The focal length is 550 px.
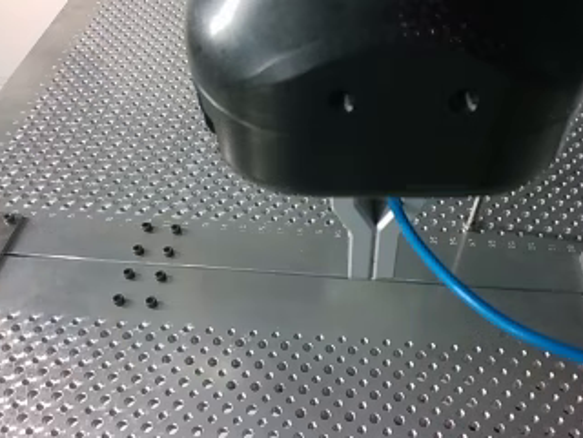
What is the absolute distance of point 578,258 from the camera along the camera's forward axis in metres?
0.542

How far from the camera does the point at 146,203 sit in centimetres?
61.2

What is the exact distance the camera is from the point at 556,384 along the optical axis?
453mm

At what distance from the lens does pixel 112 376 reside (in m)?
0.480

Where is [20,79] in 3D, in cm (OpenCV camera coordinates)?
(-35.7, -18.4, 77.1)

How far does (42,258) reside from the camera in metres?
0.566

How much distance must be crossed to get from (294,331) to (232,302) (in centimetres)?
6.6

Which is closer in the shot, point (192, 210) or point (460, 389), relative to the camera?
point (460, 389)

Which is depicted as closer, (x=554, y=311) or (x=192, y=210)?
(x=554, y=311)

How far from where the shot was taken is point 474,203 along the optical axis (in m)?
0.560

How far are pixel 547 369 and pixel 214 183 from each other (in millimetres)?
389

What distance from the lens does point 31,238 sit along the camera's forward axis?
58.3 centimetres

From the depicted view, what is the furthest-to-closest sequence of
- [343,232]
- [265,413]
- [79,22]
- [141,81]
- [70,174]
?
[79,22]
[141,81]
[70,174]
[343,232]
[265,413]

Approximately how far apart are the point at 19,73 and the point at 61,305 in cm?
40.3

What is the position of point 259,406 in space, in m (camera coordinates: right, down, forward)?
(-0.026, 0.153, 0.452)

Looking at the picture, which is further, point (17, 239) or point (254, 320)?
point (17, 239)

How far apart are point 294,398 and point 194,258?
0.180 meters

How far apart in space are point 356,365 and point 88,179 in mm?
369

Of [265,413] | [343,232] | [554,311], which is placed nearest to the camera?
[265,413]

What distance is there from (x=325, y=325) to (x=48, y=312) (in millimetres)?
252

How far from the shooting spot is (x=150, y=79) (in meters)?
0.768

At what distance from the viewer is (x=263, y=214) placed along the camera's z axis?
1.955 feet

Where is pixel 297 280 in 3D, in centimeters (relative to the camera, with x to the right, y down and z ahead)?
(0.6, 5.9, 53.6)
